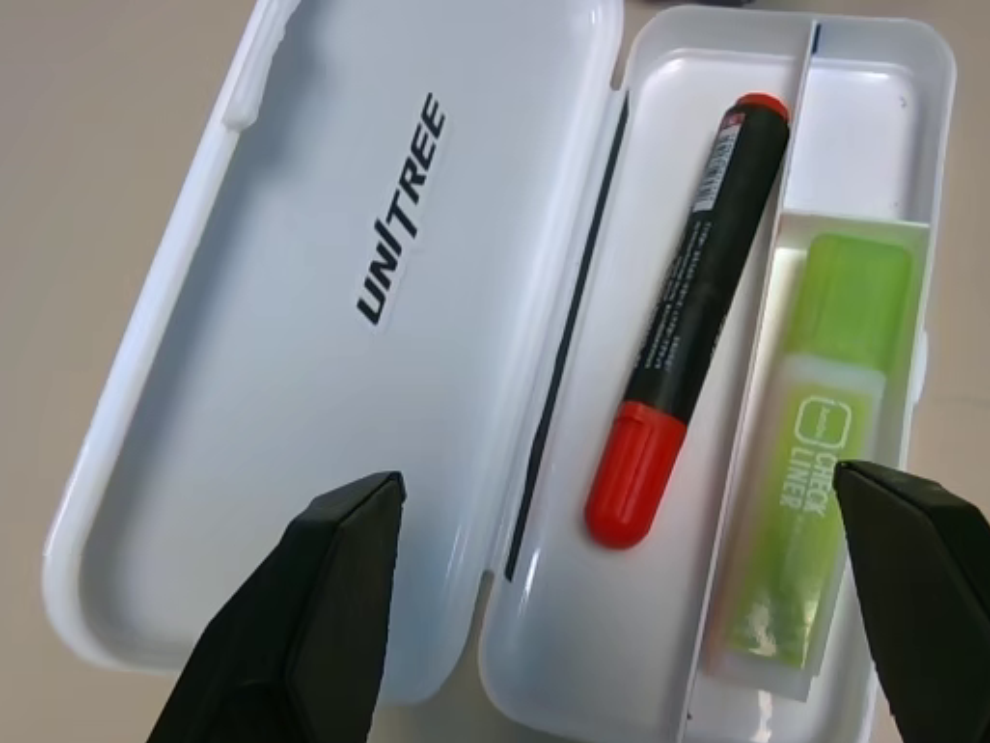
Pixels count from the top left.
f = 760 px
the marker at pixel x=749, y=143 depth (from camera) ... 19 centimetres
